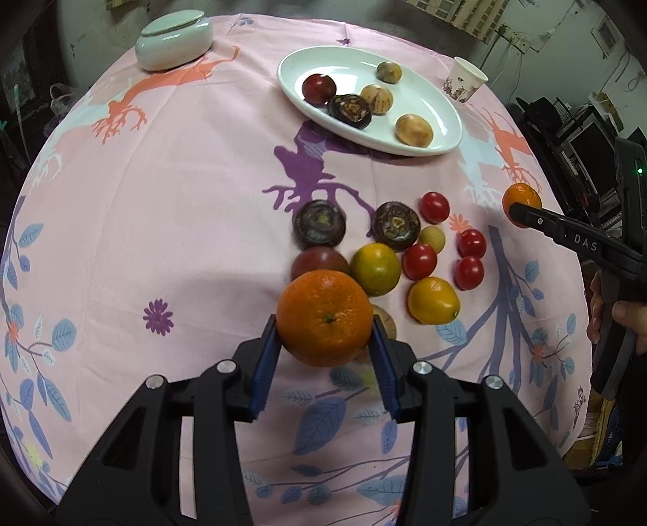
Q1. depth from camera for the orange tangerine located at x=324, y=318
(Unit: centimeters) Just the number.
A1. 9.6

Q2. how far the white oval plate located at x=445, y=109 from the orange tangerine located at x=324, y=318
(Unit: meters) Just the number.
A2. 0.367

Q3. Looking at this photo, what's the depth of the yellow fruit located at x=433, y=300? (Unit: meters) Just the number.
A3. 0.171

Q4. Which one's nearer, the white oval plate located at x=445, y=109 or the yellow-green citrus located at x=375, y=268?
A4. yellow-green citrus

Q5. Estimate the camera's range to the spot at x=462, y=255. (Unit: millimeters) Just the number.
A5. 230

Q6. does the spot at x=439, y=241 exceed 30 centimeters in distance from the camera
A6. No

